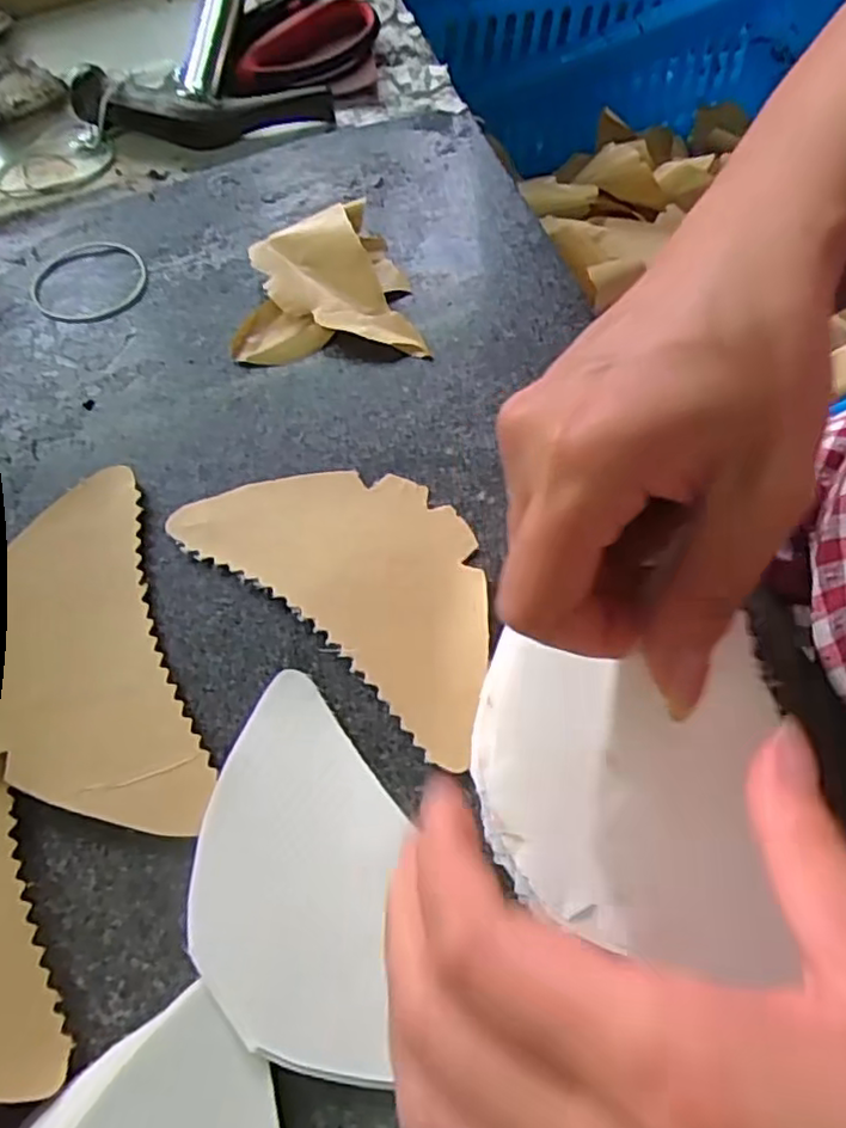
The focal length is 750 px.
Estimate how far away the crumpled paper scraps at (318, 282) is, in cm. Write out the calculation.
Edge pixels: (231, 353), (431, 353)
Real span ≈ 9.4 cm
Span in the image = 431 - 231 = 200 px
Depth = focal length · real span / span in the image = 750 · 9.4 / 200 = 35.2 cm
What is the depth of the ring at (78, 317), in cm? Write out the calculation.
Edge pixels: (31, 283), (148, 283)
Real span ≈ 5.8 cm
Span in the image = 148 - 31 = 117 px
Depth = focal length · real span / span in the image = 750 · 5.8 / 117 = 37.2 cm
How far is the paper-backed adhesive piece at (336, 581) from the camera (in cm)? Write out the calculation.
Edge pixels: (172, 512), (467, 768)
Real span ≈ 15.2 cm
Span in the image = √((467 - 172)² + (768 - 512)²) = 391 px
Depth = focal length · real span / span in the image = 750 · 15.2 / 391 = 29.2 cm
